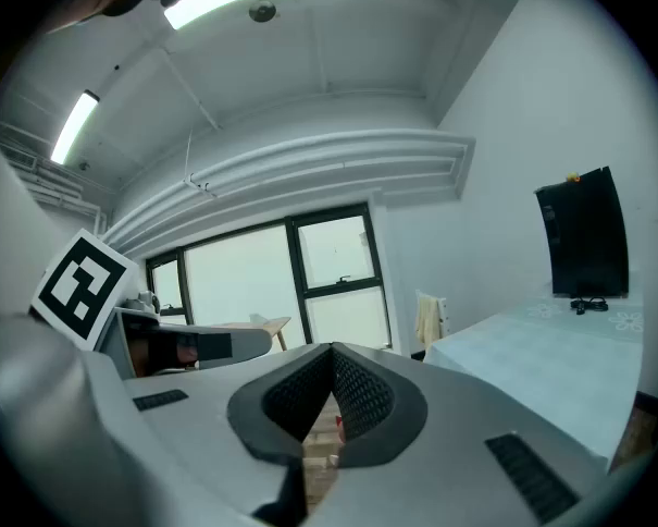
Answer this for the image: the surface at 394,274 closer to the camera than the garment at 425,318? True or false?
false
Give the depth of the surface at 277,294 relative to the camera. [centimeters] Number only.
181.4
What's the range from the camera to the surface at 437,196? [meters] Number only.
1.541
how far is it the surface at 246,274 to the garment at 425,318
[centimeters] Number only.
186.4
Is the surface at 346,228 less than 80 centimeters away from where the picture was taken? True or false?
false
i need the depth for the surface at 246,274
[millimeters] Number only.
1850
